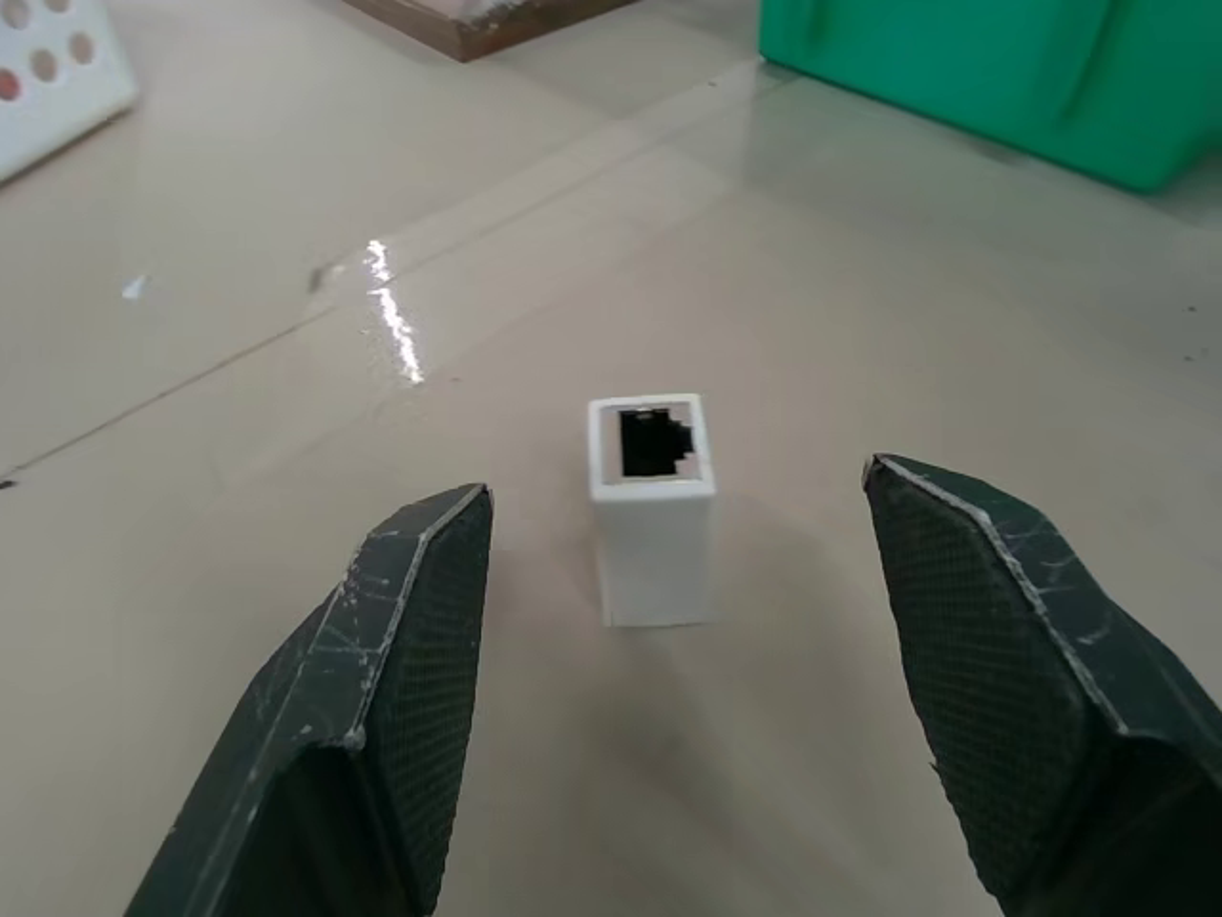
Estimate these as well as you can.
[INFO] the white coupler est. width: 0.6 inches
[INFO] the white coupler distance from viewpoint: 4.0 inches
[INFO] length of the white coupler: 1.4 inches
